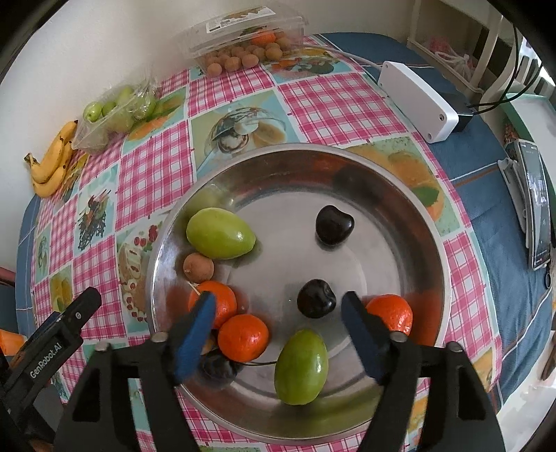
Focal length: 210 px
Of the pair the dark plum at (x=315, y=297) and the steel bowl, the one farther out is the steel bowl.
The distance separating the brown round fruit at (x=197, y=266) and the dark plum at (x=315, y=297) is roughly 9.3 centimeters.
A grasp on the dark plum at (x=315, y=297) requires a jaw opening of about 2.7 centimeters.
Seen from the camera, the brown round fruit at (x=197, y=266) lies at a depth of 16.0 centimeters.
